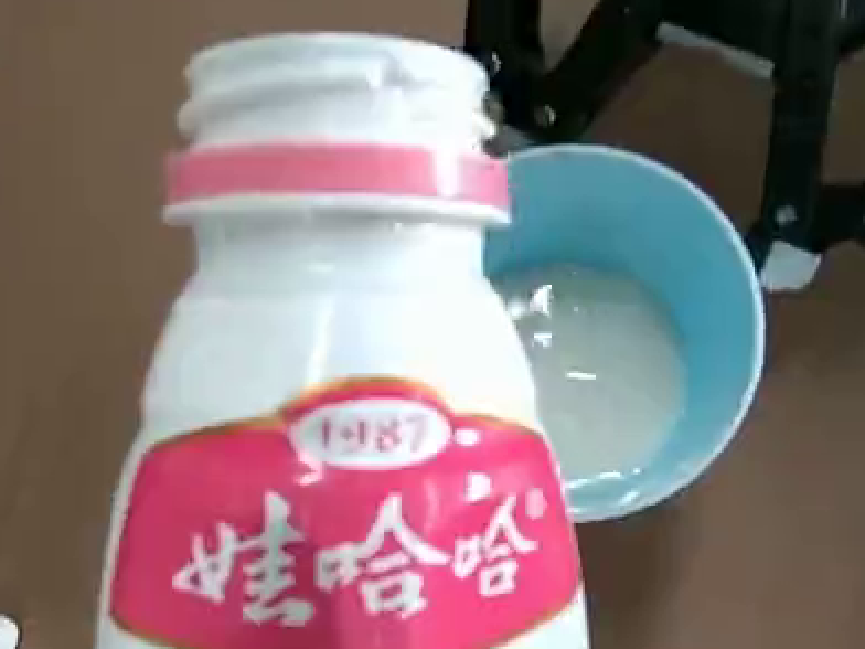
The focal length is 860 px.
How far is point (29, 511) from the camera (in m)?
0.267
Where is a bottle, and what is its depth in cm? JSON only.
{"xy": [347, 616], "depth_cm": 8.2}
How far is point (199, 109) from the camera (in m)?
0.093
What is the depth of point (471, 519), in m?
0.086
